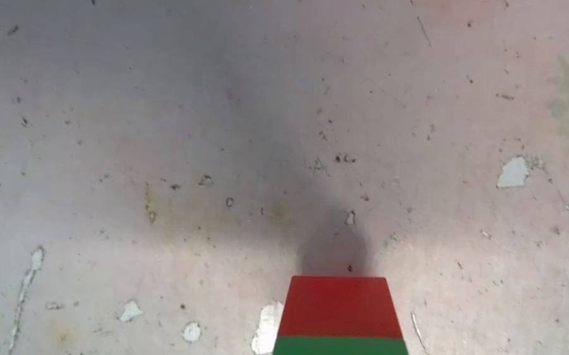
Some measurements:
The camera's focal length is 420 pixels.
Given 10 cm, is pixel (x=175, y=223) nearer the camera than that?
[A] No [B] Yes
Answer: A
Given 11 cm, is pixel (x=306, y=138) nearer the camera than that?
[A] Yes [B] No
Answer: B
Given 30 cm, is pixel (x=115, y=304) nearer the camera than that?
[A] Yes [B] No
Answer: A
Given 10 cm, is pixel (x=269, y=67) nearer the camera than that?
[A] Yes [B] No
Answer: B
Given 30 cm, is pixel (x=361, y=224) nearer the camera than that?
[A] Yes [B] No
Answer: A
